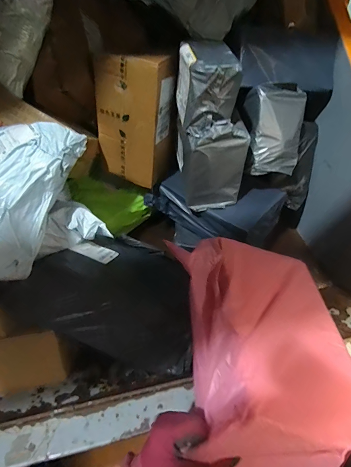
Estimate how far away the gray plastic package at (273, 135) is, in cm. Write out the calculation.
Edges: (273, 83), (273, 173)
Actual size: about 19.1 cm
Size in the image = 173 - 83 = 90 px
Focal length: about 300 px
Depth = focal length * actual size / size in the image = 300 * 19.1 / 90 = 63.7 cm
